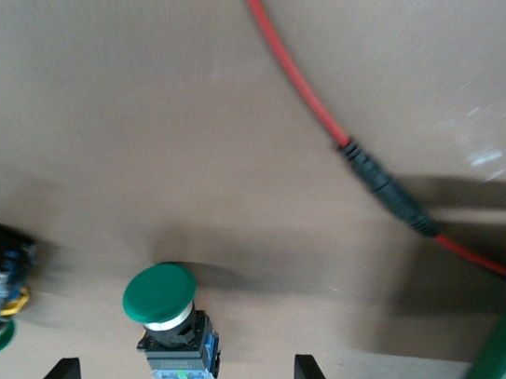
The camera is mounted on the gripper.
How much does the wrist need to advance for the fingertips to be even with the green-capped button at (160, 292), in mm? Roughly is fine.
22
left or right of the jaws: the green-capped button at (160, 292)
left
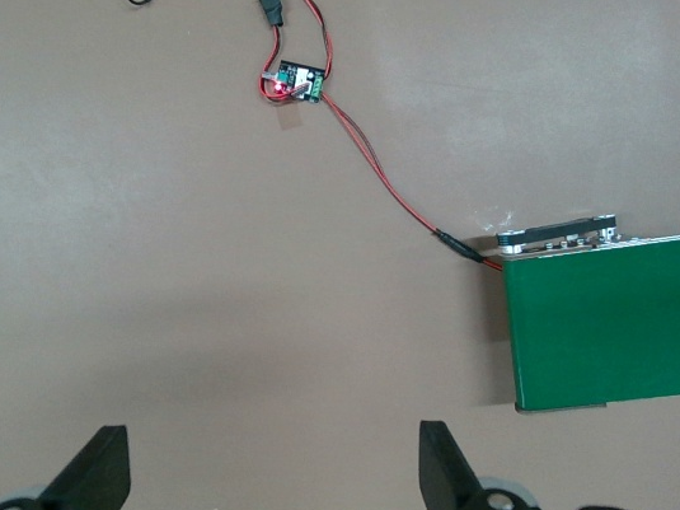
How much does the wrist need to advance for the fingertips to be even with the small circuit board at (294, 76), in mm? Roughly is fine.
374
